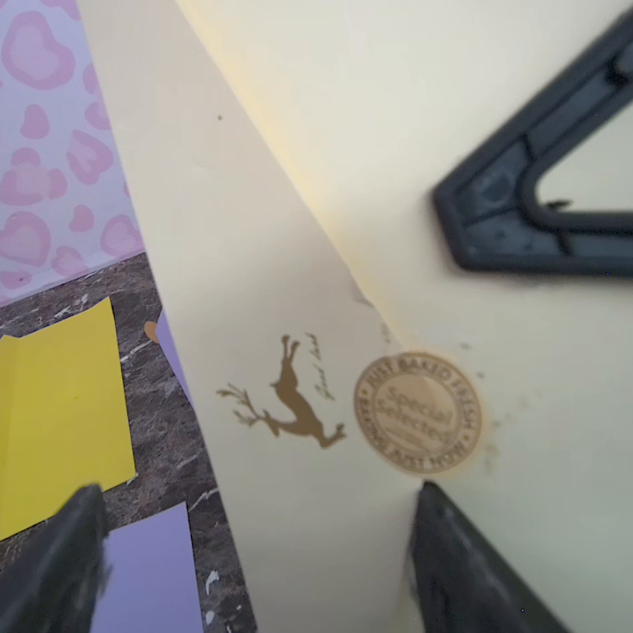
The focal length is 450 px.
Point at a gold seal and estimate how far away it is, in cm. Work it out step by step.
Position in the image: (423, 418)
Opposite edges: (366, 438), (471, 384)
Size in pixels = sqrt((471 - 366)**2 + (438 - 384)**2) = 118 px
True size ~ 2.1 cm
Distance = focal length * true size / size in pixels = 450 * 2.1 / 118 = 8.0 cm
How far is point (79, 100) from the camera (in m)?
0.508
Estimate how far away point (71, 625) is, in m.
0.077
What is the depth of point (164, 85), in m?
0.098
